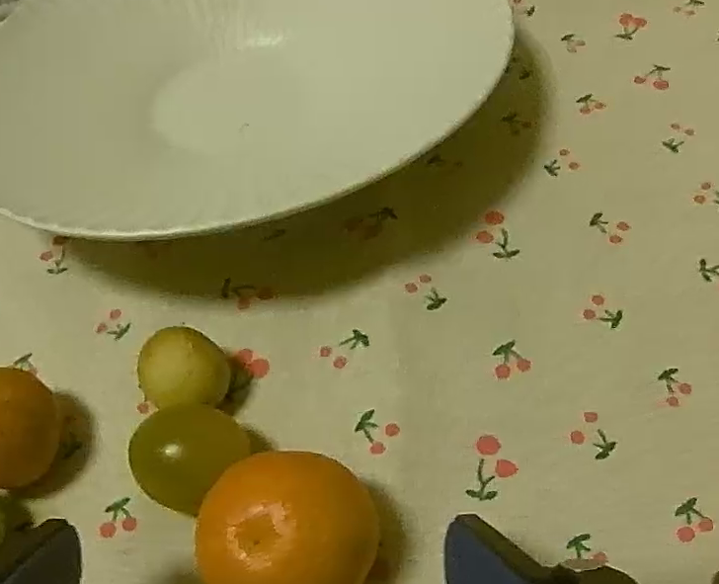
Checking the spot at pixel column 650, row 263 against the spot at pixel column 450, row 155, the one with less depth is the spot at pixel column 650, row 263.
From the viewpoint of this photo, the spot at pixel column 620, row 270 is 22.2 cm away.
Of the spot at pixel column 661, row 242 and the spot at pixel column 476, row 485, the shallower in depth is the spot at pixel column 476, row 485.
The camera is separated from the spot at pixel column 289, row 57 by 29.8 cm.
Looking through the camera, the spot at pixel column 295, row 162 is about 24.8 cm away.
